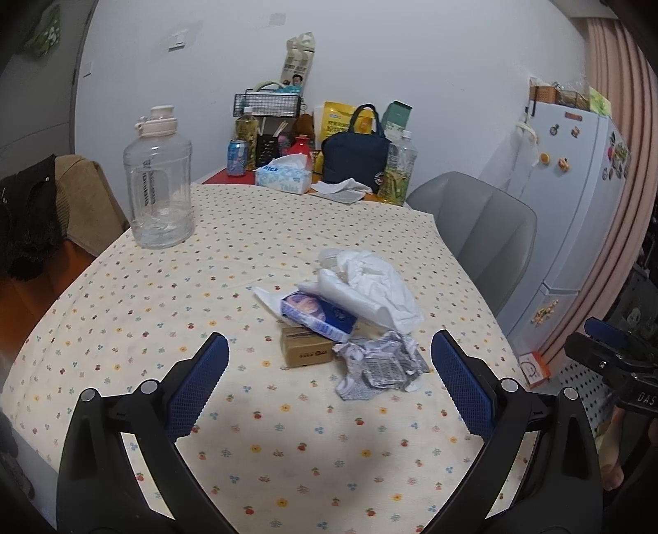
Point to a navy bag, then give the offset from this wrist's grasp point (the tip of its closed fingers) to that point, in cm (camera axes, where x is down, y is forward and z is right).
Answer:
(356, 158), offset (-35.9, 60.4, 8.6)

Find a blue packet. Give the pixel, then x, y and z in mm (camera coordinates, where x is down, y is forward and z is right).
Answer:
(319, 314), at (48, 234, -9)

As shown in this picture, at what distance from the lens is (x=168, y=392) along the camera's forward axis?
0.062 meters

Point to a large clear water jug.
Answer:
(158, 181)

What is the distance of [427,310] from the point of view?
0.338m

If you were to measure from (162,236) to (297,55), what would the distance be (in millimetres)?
842

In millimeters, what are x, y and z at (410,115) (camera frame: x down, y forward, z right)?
(-661, 948, 365)

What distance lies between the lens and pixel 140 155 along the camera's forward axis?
264 millimetres

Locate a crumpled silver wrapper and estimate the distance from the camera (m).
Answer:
(381, 364), 0.198 m

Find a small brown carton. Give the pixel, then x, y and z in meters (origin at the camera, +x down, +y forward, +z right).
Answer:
(306, 353), at (0.084, 0.224, -0.020)

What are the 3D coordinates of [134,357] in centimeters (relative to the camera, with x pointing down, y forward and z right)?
(9.6, 18.8, -19.7)

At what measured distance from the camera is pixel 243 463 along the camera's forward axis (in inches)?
5.52

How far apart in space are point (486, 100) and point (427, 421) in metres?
1.357

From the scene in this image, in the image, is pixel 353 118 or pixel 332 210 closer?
pixel 332 210

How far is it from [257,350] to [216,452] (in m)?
0.115

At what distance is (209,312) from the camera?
26.7cm

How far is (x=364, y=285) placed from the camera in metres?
0.283

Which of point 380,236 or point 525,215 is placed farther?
point 525,215

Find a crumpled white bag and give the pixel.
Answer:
[370, 288]

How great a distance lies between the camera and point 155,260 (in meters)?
0.324

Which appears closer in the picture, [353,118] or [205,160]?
[353,118]

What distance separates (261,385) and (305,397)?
0.137 feet

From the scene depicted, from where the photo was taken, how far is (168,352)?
208 mm
